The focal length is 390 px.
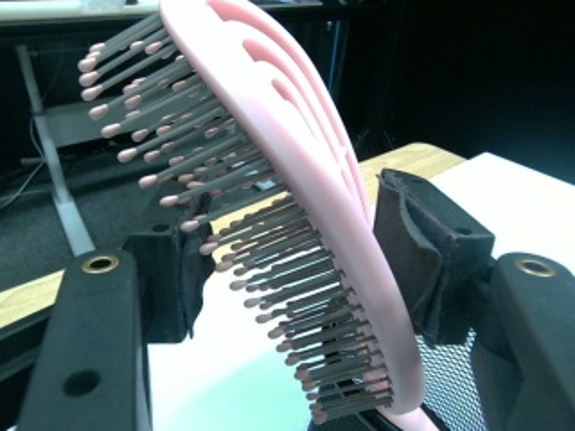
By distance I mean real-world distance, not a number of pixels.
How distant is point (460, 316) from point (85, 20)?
0.97m

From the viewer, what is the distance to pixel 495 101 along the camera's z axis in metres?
1.14

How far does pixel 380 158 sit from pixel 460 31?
2.786ft

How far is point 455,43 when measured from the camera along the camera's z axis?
3.899 ft

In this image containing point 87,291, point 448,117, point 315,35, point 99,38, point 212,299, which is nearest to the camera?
point 87,291

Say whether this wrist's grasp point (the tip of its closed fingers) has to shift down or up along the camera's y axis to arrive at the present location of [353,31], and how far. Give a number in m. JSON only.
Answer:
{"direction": "up", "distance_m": 0.602}

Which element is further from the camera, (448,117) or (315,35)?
(315,35)

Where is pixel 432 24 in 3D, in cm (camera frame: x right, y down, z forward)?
(44.7, -59.5, 123.2)

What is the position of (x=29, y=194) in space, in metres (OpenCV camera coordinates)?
(-1.099, -0.088, 1.594)

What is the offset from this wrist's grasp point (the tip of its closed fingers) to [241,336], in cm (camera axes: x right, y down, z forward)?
(-3.5, 8.1, 15.3)

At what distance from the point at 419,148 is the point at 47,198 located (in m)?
1.56

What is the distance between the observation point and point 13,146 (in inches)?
59.75

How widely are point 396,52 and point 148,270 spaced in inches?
54.76

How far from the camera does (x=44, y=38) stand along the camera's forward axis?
2.512 feet

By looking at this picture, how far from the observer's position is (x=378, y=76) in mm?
1366

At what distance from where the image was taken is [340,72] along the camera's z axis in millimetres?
1350

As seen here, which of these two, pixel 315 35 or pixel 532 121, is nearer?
pixel 532 121

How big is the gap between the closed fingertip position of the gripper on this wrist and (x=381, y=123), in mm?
1409

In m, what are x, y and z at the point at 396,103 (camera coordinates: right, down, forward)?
(0.387, -0.403, 1.421)

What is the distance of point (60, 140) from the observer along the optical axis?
4.672 ft

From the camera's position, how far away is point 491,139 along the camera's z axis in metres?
1.18

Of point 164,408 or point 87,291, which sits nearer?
point 87,291

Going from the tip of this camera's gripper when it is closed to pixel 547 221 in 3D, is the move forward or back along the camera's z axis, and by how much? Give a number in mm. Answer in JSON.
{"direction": "forward", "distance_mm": 300}

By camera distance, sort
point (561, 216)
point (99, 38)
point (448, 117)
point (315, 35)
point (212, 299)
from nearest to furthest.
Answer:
point (212, 299) < point (561, 216) < point (99, 38) < point (448, 117) < point (315, 35)

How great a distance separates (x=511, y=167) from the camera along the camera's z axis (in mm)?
512

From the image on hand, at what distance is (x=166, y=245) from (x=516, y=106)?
123.2 cm
